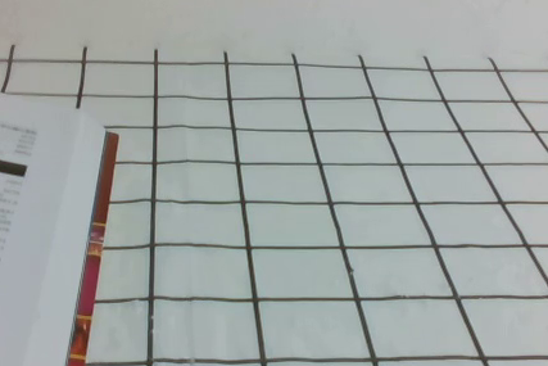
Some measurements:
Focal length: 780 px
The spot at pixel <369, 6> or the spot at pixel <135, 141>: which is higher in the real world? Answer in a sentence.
The spot at pixel <369, 6> is higher.
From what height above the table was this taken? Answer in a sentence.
It's 24.3 centimetres up.
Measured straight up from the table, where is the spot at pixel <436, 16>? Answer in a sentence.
It's 3.2 centimetres up.
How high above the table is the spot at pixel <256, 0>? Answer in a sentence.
It's 3.7 centimetres up.
